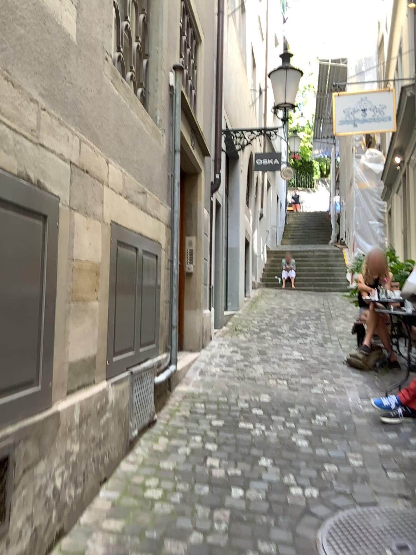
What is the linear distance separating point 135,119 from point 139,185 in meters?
0.42

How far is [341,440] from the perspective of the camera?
3.33 metres

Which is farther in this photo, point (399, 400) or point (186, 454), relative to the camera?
point (399, 400)

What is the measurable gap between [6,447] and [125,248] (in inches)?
61.6

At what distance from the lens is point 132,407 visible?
3099mm

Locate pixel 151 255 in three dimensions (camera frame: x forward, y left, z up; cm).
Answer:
(366, 42, 16)

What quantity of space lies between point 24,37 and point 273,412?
3006 millimetres

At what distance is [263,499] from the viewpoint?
100 inches

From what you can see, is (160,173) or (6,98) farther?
(160,173)

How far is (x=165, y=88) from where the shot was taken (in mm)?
4197

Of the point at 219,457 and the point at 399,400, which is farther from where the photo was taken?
the point at 399,400

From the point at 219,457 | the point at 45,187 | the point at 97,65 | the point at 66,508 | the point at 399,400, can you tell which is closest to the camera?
the point at 45,187

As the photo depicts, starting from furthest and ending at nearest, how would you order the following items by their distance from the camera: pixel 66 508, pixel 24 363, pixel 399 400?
pixel 399 400 → pixel 66 508 → pixel 24 363

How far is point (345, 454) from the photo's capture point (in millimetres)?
3123

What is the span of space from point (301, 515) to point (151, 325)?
5.56ft

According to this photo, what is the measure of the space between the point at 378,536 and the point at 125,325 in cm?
173

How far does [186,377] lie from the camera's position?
4.66 meters

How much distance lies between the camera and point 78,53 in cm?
230

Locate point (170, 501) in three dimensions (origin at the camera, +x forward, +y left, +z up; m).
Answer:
(2.46, 0.19, -1.10)

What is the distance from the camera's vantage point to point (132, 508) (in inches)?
93.6

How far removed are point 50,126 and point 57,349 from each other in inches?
36.3

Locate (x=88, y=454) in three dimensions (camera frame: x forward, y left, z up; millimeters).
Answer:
(2399, 574, -847)

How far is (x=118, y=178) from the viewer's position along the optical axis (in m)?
2.89
